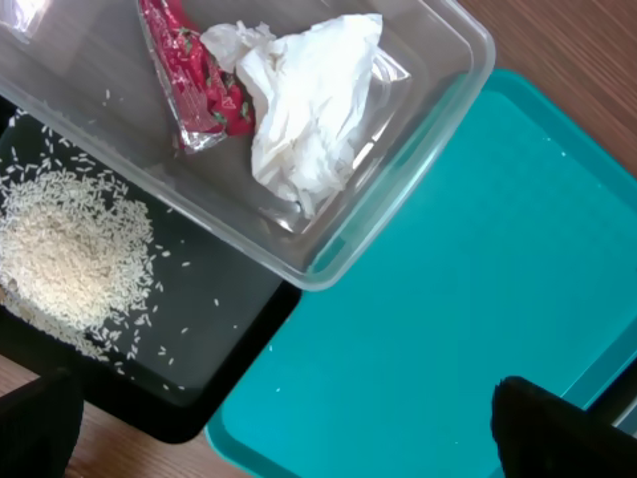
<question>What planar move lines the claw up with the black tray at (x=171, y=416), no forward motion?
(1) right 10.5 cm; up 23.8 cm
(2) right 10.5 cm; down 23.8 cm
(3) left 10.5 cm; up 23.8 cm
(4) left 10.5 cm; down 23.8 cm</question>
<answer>(4) left 10.5 cm; down 23.8 cm</answer>
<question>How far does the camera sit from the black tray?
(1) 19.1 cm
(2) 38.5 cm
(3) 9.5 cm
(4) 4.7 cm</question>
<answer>(2) 38.5 cm</answer>
